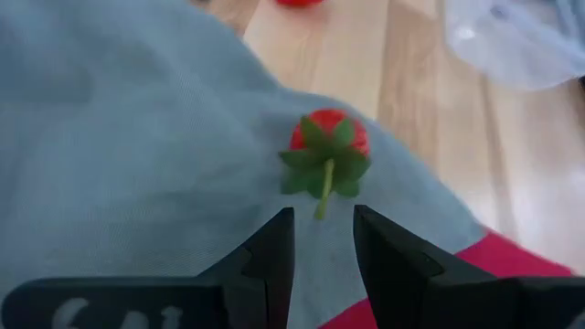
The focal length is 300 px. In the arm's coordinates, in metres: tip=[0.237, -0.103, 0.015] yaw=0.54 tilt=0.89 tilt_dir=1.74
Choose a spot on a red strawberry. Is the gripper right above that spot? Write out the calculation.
Red strawberry: pixel (330, 146)
Going straight down, the gripper lands at: (307, 228)
Gap right in the image: about 0.002 m
Gap up in the image: about 0.028 m
Image right, in the arm's axes = (cos(yaw), sin(yaw)) = (cos(0.54), sin(0.54)) = (0.858, 0.514)
Image up, in the arm's axes = (-sin(yaw), cos(yaw)) = (-0.514, 0.858)
Move = gap right * image right + gap up * image up = 0.002 * (0.858, 0.514) + 0.028 * (-0.514, 0.858) = (-0.013, 0.025) m
Goal = tip + move = (0.237, -0.103) + (-0.013, 0.025) = (0.224, -0.078) m
Length of the move = sqrt((-0.013)^2 + 0.025^2) = 0.028 m
Lined up (within 0.02 m)? 0.028 >= 0.02, so no
